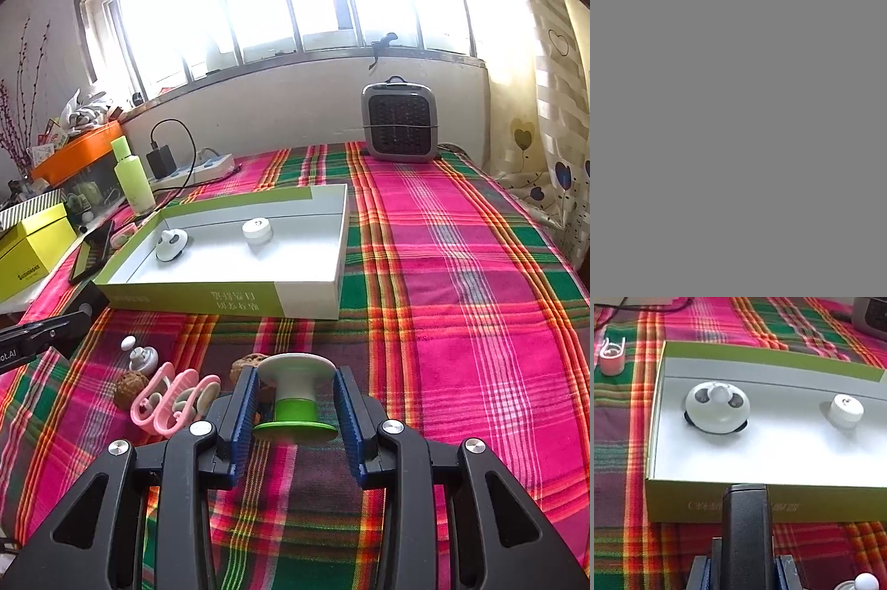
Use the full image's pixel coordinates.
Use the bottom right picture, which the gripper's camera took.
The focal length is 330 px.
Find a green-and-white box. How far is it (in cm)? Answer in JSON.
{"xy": [807, 501], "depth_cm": 17.6}
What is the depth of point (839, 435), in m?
0.26
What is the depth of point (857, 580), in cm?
14.3
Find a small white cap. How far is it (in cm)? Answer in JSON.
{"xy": [845, 410], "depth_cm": 24.7}
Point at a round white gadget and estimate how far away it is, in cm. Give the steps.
Location: (717, 407)
Edge pixels: (683, 407), (749, 407)
Apparent span = 749 − 683 = 66 px
True span ≈ 4.7 cm
Depth = focal length × true span / apparent span = 330 × 4.7 / 66 = 23.5 cm
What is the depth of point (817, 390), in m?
0.29
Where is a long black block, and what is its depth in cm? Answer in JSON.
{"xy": [746, 541], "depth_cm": 11.2}
